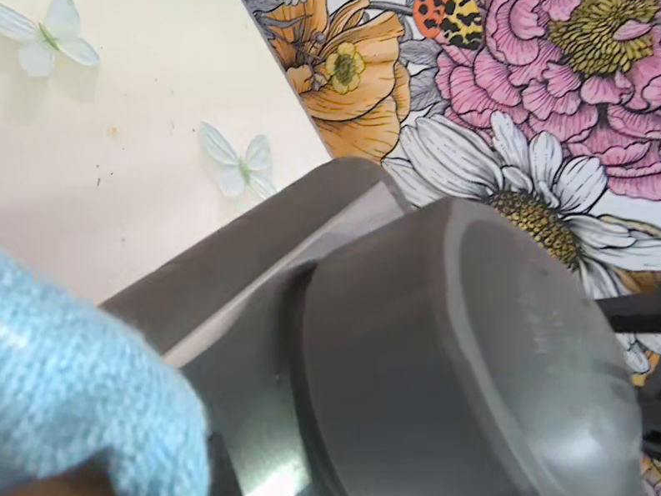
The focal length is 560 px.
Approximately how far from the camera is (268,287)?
14.2 cm

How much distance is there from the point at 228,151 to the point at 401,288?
504 millimetres

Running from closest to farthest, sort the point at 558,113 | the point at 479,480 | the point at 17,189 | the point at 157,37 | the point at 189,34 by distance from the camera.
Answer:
the point at 479,480, the point at 17,189, the point at 157,37, the point at 189,34, the point at 558,113

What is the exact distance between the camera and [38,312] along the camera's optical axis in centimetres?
6.9

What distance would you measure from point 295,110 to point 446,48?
194mm

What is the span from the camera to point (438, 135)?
0.756 meters

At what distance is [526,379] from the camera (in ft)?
0.410

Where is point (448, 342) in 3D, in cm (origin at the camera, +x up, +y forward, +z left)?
(-1.6, 12.0, -2.0)

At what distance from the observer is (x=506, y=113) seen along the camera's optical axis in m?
0.712

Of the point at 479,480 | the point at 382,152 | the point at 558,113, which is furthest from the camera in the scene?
the point at 382,152

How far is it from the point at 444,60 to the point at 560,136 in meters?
0.149

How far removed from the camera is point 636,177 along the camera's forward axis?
67.5 centimetres

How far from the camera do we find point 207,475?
0.085 m

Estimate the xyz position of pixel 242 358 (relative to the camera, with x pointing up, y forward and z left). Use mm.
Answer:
(-23, 130, 21)

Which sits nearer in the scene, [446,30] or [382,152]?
[446,30]

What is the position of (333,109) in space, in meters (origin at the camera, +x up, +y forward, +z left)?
(0.188, 0.816, 0.000)

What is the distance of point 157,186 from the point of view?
1.659 ft

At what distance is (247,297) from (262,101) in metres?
0.581

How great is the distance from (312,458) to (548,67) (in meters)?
0.636

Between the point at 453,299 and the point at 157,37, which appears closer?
the point at 453,299

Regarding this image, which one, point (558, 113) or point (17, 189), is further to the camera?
point (558, 113)

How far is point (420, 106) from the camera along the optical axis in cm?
75.6

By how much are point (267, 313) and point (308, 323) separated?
0.034ft
